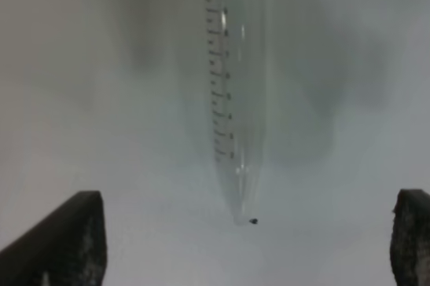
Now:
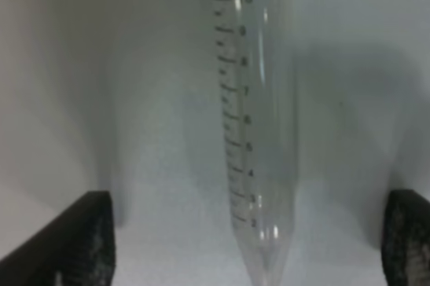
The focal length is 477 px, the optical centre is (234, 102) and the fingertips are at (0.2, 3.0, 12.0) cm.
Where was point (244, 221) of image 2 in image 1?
[224, 155]
